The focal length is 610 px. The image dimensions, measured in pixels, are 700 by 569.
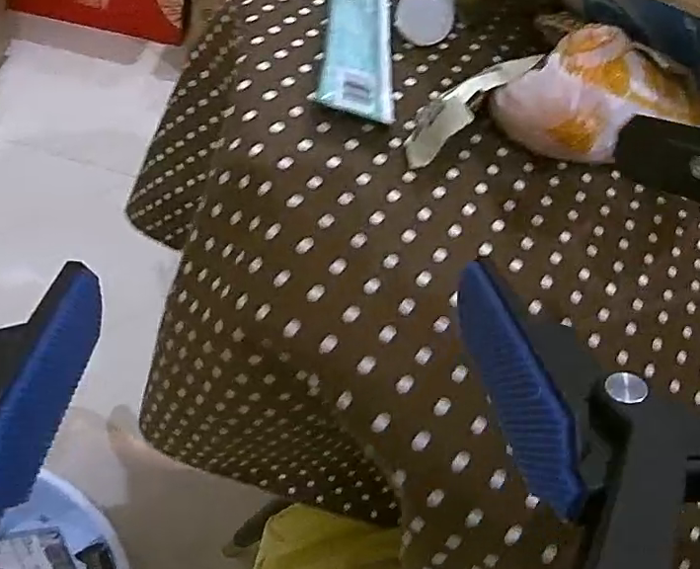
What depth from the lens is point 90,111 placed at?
3.433 feet

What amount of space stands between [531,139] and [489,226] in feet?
0.113

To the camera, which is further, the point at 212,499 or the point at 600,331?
the point at 212,499

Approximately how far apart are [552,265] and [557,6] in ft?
0.401

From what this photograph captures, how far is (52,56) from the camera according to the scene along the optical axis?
1.092 metres

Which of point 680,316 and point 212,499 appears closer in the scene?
point 680,316

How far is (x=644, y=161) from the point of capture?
0.475 ft

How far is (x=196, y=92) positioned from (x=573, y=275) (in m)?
0.210

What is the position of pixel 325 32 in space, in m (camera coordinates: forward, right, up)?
(0.232, -0.009, 0.102)

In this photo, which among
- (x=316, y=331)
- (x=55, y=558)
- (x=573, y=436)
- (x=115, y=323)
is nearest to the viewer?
(x=573, y=436)

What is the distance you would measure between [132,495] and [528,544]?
70.5 cm

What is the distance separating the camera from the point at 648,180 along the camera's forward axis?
5.75 inches

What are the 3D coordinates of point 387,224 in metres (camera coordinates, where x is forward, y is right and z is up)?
(0.187, 0.011, 0.018)

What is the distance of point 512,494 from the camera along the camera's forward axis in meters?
0.148

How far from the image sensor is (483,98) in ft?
0.673

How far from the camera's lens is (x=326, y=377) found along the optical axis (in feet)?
0.528

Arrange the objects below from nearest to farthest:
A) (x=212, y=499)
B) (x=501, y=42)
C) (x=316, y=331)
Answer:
1. (x=316, y=331)
2. (x=501, y=42)
3. (x=212, y=499)

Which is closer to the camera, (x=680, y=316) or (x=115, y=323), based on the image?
(x=680, y=316)

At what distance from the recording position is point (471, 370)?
0.166 metres

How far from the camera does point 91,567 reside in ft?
2.140

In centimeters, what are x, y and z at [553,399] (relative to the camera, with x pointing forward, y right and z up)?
(8.5, 2.9, -1.8)

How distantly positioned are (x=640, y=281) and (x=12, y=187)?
990mm

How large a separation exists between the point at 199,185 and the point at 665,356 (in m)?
0.249
